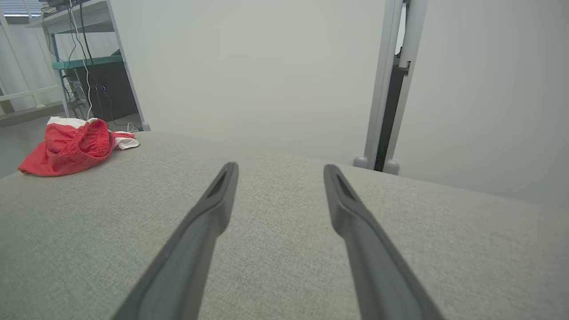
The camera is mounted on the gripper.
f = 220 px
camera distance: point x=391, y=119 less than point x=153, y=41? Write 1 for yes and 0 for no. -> 1
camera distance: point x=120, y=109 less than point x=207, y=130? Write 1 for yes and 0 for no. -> 0
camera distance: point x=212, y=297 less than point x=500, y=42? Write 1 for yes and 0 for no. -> 1
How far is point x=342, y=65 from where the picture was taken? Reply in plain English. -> The distance between the lens and point x=342, y=65 is 22.3 inches.
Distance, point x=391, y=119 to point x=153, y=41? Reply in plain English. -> Point x=391, y=119 and point x=153, y=41 sit about 35.0 inches from each other.
